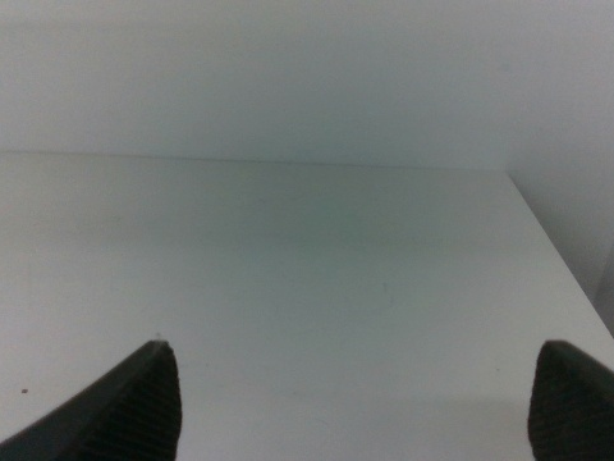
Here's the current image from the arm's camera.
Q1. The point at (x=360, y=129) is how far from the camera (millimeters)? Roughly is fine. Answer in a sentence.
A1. The point at (x=360, y=129) appears at a camera distance of 624 mm.

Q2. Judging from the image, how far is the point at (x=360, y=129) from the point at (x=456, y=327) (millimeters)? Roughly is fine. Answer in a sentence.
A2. The distance separating the point at (x=360, y=129) and the point at (x=456, y=327) is roughly 291 mm.

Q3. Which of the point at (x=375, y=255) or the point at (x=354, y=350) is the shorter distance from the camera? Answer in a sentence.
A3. Of the point at (x=375, y=255) and the point at (x=354, y=350), the camera is closer to the point at (x=354, y=350).

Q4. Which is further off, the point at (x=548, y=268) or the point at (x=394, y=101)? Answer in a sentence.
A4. Given the point at (x=548, y=268) and the point at (x=394, y=101), the farther one from the lens is the point at (x=394, y=101).

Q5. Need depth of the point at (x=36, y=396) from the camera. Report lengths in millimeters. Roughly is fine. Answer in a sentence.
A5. The image puts the point at (x=36, y=396) at a depth of 327 mm.

